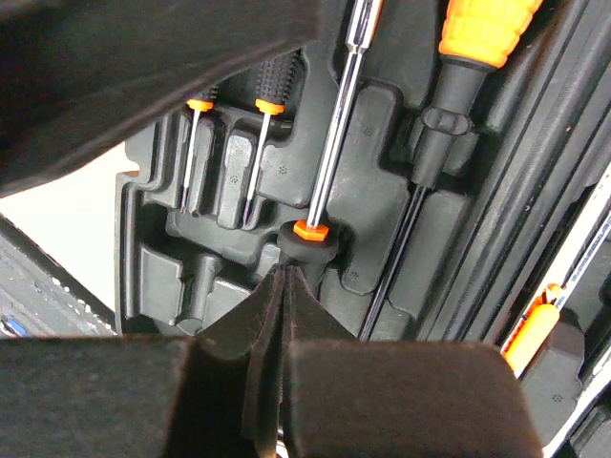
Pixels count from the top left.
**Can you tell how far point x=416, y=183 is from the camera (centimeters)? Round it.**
about 13cm

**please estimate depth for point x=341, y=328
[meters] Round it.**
about 0.08m

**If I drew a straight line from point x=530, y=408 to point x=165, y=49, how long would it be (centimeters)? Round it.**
about 16cm

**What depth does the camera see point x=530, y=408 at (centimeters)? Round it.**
about 14cm

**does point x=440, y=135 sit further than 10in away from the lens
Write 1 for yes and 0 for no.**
0

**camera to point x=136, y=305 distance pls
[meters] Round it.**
about 0.18m

